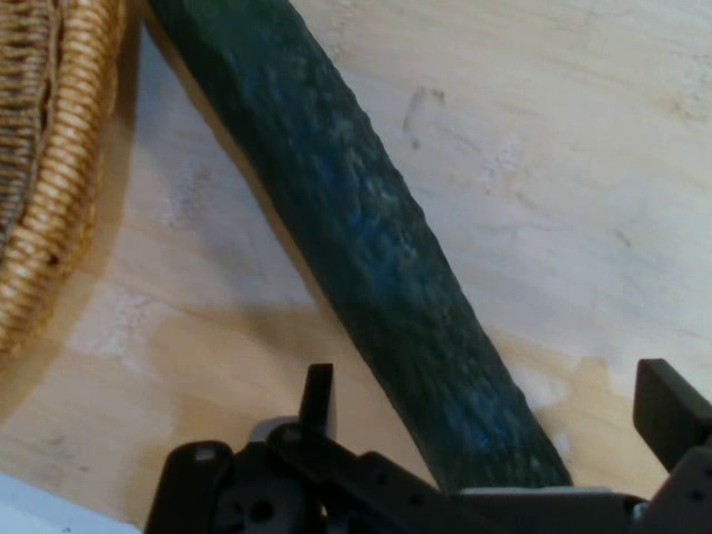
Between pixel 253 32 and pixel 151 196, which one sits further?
pixel 151 196

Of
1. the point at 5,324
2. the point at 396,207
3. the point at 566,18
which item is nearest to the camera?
the point at 5,324

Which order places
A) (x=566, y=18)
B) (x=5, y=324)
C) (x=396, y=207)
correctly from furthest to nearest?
(x=566, y=18), (x=396, y=207), (x=5, y=324)

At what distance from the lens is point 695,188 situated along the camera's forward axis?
226 mm

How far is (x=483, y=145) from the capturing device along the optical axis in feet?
0.762

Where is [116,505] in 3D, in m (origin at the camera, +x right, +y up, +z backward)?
(-0.079, -0.079, -0.223)

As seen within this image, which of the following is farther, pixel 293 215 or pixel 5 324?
pixel 293 215

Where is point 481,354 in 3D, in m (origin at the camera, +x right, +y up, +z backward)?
(0.037, -0.026, -0.199)

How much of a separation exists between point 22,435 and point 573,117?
21.4cm

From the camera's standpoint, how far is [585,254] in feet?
0.746

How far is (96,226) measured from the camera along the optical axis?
23.7 centimetres

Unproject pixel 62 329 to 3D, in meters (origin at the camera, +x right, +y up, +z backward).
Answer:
(-0.101, -0.022, -0.232)

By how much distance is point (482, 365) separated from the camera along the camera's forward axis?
0.650ft

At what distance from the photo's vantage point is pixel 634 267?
22.5 centimetres

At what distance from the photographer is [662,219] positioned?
8.90 inches

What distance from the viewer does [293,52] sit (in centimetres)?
20.4

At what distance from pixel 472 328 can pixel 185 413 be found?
10.0 centimetres

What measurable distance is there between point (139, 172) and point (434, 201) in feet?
0.342

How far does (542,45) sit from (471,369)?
11.8 cm

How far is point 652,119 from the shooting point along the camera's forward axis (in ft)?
0.751

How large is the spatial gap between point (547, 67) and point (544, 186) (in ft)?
0.137

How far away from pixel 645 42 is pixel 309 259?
0.137 meters
